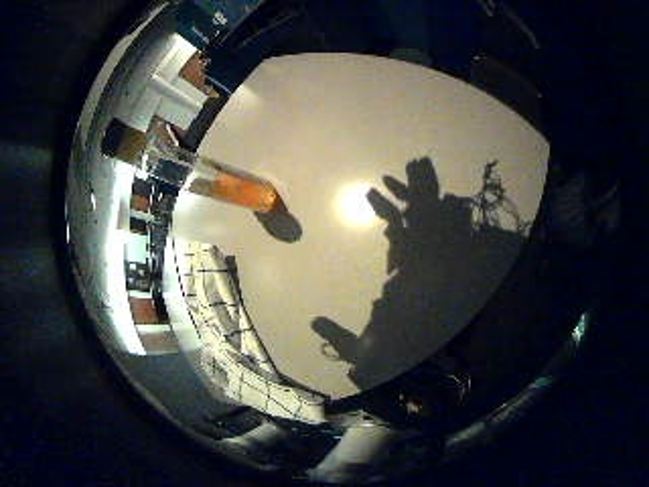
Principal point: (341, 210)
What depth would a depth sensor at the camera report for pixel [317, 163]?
18.4 cm.
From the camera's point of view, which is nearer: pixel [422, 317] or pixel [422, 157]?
Pixel [422, 317].
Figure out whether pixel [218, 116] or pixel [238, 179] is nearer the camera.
Pixel [238, 179].
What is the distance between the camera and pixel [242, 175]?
15.0 cm.
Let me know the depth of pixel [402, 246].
13.1 cm.
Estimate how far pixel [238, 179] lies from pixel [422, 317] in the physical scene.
22.8 cm.
